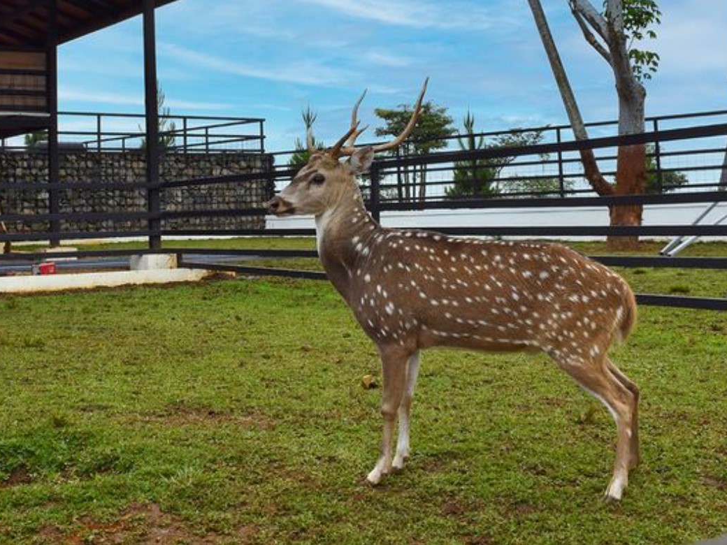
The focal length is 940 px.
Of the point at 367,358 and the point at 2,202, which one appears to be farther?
the point at 2,202

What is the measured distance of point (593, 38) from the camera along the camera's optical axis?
20.8 metres

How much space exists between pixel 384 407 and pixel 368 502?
518mm

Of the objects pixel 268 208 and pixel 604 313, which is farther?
pixel 268 208

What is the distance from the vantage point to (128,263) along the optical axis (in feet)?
70.9

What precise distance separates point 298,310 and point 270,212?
612 cm

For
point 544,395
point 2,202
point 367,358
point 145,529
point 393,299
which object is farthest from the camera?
point 2,202

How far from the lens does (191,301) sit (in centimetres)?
1304

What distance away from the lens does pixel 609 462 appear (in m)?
4.83

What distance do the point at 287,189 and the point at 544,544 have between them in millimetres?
2497

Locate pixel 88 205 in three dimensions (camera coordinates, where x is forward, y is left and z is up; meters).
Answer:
(32.96, 9.65, 2.34)

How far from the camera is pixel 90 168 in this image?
33149mm

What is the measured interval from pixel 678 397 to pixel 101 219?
495 inches

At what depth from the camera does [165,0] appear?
60.4ft

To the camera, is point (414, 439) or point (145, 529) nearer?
point (145, 529)

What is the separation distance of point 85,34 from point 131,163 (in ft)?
41.3

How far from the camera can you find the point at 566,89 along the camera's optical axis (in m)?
21.2

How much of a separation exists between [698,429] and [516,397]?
1287 millimetres

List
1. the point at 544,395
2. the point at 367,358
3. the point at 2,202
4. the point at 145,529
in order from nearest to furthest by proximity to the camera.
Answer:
the point at 145,529 < the point at 544,395 < the point at 367,358 < the point at 2,202

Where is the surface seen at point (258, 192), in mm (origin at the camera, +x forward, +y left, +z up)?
(36665, 4070, 3117)

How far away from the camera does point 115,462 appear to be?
4.95m

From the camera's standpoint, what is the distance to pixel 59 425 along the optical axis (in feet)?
18.5

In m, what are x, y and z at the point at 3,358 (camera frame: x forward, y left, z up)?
(8.27, 3.18, -0.76)
